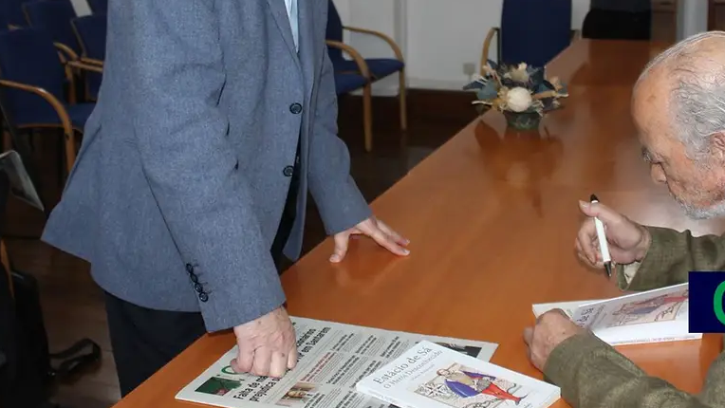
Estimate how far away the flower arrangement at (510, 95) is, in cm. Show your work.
Edges: (483, 64), (555, 108)
Physical span ≈ 27.1 cm
Span in the image = √((555 - 483)² + (108 - 64)²) = 84 px
Focal length ≈ 980 px
Distance = focal length × physical span / span in the image = 980 × 27.1 / 84 = 316.2 cm
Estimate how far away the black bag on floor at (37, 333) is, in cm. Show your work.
Edges: (11, 272), (98, 363)
Physical span ≈ 37.9 cm
Span in the image = √((98 - 11)² + (363 - 272)²) = 126 px
Distance = focal length × physical span / span in the image = 980 × 37.9 / 126 = 294.8 cm
